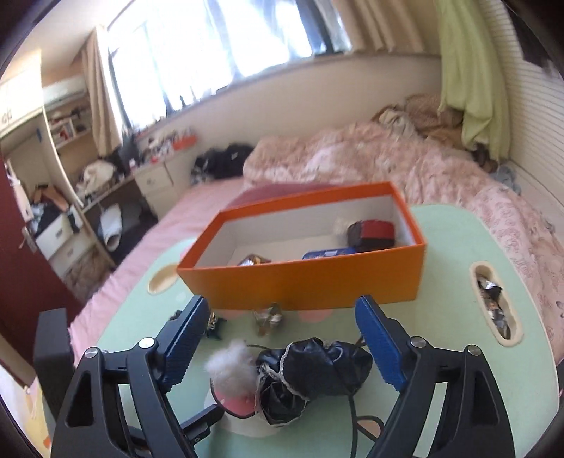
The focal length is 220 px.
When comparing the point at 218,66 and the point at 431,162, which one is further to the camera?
the point at 218,66

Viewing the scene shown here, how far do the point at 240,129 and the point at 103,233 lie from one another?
1.342 metres

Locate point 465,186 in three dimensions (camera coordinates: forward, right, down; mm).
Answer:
(530, 627, -179)

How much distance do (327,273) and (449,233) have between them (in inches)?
7.59

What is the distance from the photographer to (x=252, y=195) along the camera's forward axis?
0.414 meters

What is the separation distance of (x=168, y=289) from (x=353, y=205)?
295mm

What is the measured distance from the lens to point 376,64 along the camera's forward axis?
842 mm

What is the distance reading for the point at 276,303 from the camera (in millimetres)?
205

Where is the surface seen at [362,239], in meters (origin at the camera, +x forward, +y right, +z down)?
(0.196, 0.076, 0.000)

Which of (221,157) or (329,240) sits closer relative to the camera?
(329,240)

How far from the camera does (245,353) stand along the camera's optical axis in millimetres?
142

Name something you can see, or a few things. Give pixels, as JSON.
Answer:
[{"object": "wide dark-framed window", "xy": [219, 46]}]

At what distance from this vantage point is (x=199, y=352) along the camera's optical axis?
0.635ft

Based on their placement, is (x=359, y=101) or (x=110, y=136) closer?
(x=359, y=101)

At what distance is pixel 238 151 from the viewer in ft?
4.267

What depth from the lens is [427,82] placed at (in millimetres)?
787

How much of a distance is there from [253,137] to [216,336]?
138.9 cm

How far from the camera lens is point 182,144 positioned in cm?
133.0
